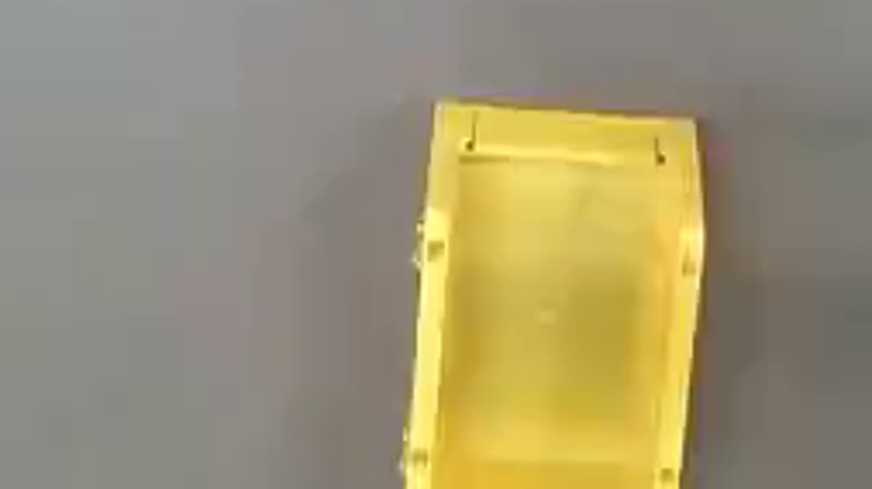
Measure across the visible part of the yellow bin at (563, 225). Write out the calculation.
Physical size ≈ 11.1 cm
Edges: (417, 320), (692, 338)
Size in pixels = √((692 - 417)² + (338 - 320)²) = 276 px
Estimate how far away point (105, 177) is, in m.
0.612
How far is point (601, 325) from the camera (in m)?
0.616
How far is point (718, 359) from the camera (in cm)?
62.3
